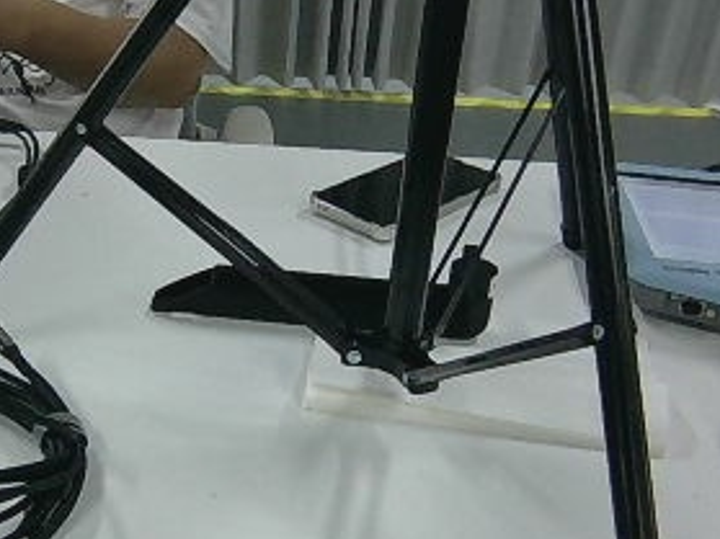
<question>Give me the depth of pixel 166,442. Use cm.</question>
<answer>Approximately 66.8 centimetres</answer>
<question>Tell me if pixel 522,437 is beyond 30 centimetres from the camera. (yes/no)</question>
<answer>Yes</answer>
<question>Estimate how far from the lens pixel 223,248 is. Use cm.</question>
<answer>Approximately 67.1 centimetres</answer>
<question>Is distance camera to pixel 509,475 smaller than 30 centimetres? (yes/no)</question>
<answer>No</answer>
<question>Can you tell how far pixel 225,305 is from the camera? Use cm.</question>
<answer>Approximately 79.3 centimetres</answer>
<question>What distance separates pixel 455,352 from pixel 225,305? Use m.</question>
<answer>Approximately 0.152 metres</answer>
